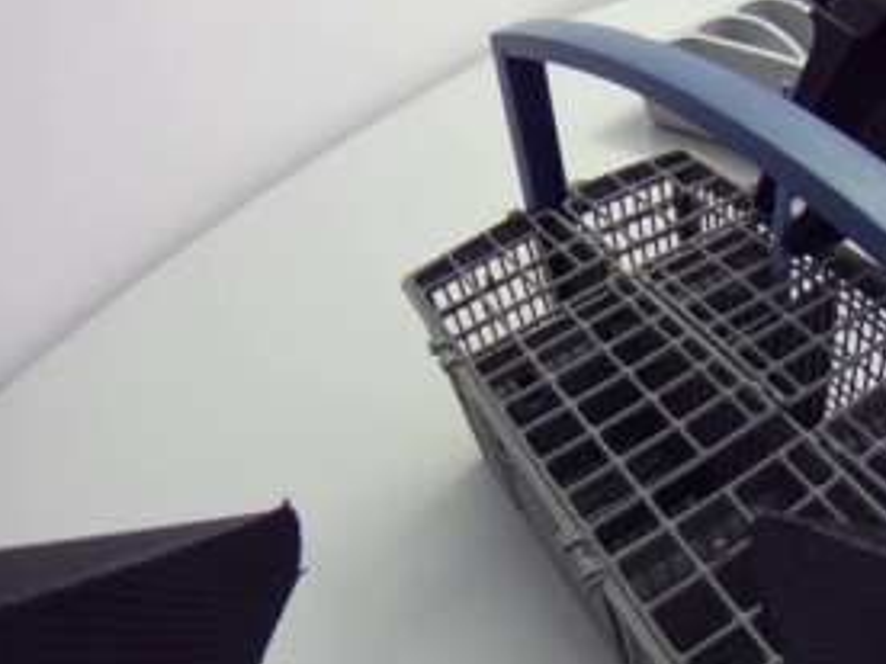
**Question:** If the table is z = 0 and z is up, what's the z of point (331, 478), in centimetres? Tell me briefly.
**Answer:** Its height is 0.0 centimetres.

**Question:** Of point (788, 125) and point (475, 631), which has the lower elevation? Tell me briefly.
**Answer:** It's point (475, 631).

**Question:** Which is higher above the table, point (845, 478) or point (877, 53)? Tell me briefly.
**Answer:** Point (877, 53) is higher.

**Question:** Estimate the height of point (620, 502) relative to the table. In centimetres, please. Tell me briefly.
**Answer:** Its height is 11.6 centimetres.

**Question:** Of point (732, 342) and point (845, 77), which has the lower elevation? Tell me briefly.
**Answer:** Point (732, 342) is lower.

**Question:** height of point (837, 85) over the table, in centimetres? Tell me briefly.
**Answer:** It's 17.4 centimetres up.

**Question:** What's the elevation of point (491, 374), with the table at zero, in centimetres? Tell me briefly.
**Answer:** It's 11.4 centimetres up.

